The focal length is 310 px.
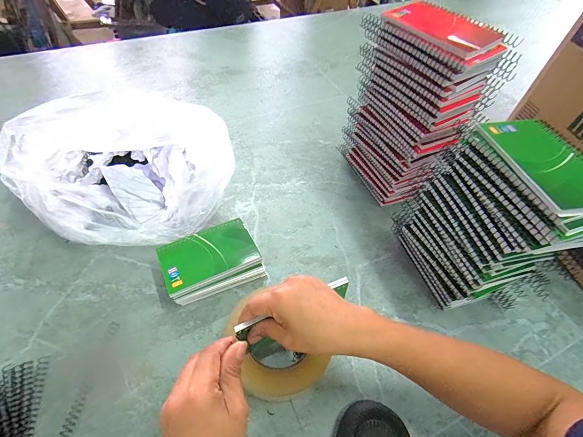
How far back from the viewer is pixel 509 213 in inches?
12.52

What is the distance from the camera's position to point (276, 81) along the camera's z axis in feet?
2.77

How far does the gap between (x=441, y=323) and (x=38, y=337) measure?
554mm

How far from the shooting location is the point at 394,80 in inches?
16.66

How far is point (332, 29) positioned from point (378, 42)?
0.76 m

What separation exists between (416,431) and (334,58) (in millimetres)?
928

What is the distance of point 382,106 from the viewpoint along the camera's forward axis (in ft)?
1.53

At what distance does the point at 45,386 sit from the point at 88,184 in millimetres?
301

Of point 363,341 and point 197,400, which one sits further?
point 363,341

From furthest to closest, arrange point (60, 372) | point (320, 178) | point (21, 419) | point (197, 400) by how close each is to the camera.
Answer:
point (320, 178), point (60, 372), point (21, 419), point (197, 400)

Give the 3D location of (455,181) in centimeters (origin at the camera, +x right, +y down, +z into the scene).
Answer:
(20.4, -4.7, 38.6)

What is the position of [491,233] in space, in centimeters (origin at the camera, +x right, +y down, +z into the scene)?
(22.0, 1.6, 34.2)

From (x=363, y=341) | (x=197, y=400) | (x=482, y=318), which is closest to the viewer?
(x=197, y=400)

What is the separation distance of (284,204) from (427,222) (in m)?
0.24

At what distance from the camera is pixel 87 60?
2.856ft

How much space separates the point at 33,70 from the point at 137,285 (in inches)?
29.99

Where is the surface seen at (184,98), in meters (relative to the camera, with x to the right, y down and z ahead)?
(-0.263, -0.295, 0.757)

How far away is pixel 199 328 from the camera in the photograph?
429 millimetres

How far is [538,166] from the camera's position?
35.2cm

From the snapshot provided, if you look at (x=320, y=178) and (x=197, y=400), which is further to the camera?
(x=320, y=178)

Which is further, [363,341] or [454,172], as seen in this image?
[454,172]

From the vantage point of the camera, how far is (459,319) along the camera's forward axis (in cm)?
45.0

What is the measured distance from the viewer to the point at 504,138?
37.8cm
